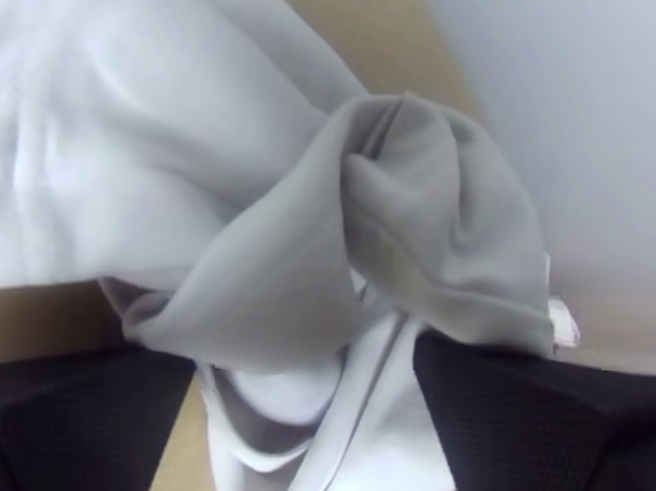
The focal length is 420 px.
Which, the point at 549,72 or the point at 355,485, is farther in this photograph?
the point at 549,72

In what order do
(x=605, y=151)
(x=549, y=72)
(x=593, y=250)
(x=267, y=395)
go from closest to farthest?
(x=267, y=395), (x=549, y=72), (x=605, y=151), (x=593, y=250)

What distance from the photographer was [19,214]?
75mm

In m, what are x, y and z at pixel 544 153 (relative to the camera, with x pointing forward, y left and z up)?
(0.560, -0.328, 0.137)

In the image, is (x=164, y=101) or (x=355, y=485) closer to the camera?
(x=164, y=101)

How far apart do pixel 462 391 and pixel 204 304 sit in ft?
0.196

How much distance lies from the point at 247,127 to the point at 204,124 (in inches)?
0.47

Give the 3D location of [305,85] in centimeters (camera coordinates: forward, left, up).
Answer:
(14.4, 0.8, 5.8)

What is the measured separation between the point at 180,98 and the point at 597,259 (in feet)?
3.356

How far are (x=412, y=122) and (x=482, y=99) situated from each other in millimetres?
459

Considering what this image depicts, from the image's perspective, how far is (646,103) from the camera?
1.241 feet

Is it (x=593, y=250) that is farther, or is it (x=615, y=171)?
(x=593, y=250)

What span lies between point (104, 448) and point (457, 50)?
0.490 m

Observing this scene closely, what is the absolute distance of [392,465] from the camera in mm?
113

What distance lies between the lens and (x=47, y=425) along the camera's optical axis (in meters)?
0.046

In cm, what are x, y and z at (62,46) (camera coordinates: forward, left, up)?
(7.7, 6.3, 4.8)

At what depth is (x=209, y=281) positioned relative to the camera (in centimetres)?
8.8

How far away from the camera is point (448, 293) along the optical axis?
0.090 m

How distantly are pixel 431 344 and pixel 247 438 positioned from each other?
0.059 m

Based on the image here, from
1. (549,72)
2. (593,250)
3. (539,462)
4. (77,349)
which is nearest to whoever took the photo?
(539,462)

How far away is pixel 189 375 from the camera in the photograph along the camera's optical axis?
103 mm

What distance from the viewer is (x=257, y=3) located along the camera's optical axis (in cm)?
12.9

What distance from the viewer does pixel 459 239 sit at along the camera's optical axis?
0.095 meters
